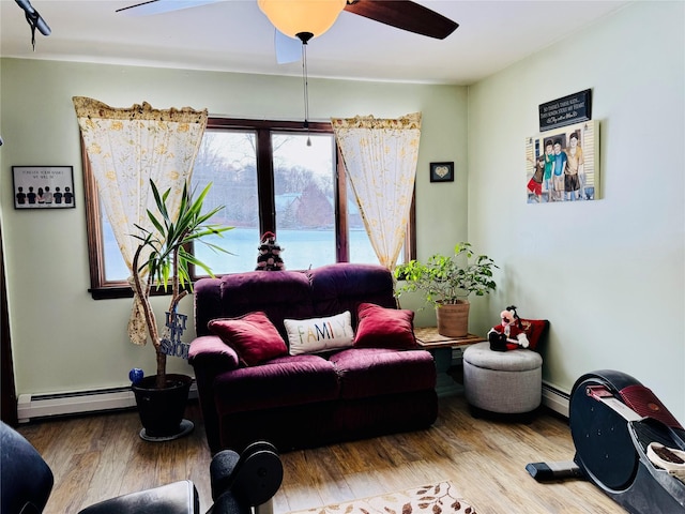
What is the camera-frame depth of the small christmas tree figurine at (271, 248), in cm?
362.5
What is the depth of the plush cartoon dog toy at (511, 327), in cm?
332.2
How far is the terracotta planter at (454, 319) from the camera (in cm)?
363.7
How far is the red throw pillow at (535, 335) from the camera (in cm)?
333.2
